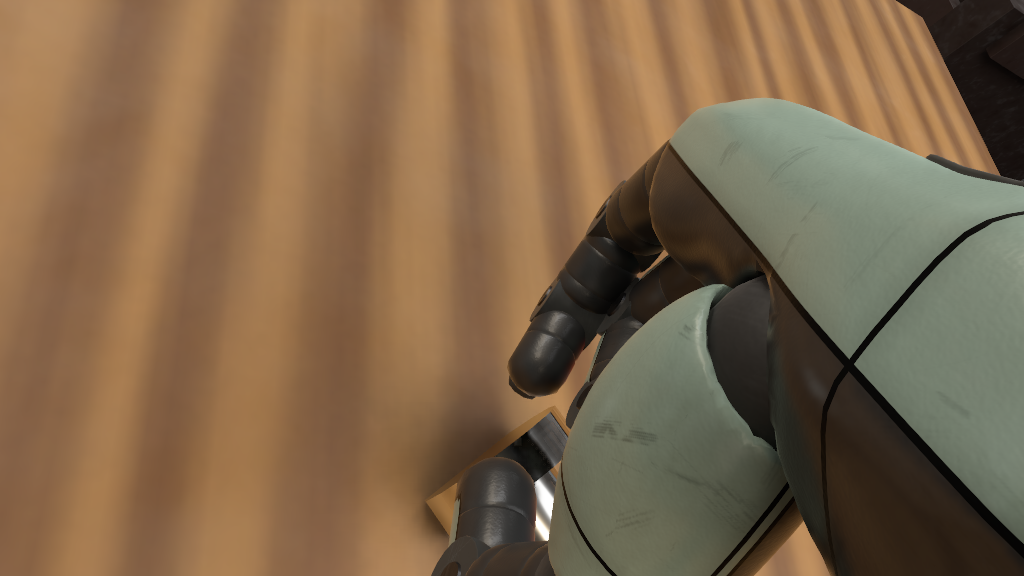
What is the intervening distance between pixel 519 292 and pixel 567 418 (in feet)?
0.348

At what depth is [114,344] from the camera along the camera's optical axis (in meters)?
0.187

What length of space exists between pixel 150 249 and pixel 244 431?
5.4cm

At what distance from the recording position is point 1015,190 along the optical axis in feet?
0.246

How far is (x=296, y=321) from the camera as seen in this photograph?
21.6 cm

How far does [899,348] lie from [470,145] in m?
0.235

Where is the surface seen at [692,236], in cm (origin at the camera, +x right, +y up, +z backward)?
(2.6, 0.7, -11.3)

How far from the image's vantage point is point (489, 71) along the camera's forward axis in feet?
1.034

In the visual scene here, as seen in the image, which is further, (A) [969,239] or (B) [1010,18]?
(B) [1010,18]

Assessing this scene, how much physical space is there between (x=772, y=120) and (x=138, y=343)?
15.4cm

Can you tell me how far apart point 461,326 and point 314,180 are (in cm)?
6.4

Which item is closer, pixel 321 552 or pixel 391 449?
pixel 321 552

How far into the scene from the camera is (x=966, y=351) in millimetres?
62

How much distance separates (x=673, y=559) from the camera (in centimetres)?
9.3

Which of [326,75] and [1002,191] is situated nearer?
[1002,191]

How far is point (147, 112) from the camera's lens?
0.221 m

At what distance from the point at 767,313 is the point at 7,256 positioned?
0.175m

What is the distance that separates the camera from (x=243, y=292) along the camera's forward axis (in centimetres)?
21.2

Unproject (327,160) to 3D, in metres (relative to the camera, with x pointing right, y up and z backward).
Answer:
(-0.058, 0.040, -0.249)

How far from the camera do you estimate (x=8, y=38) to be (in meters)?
0.209

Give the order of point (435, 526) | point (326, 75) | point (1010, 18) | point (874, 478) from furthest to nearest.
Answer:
1. point (1010, 18)
2. point (326, 75)
3. point (435, 526)
4. point (874, 478)

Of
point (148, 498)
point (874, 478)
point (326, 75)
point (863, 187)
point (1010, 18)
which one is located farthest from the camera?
point (1010, 18)

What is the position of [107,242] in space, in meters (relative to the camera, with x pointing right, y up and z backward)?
(-0.101, 0.011, -0.198)
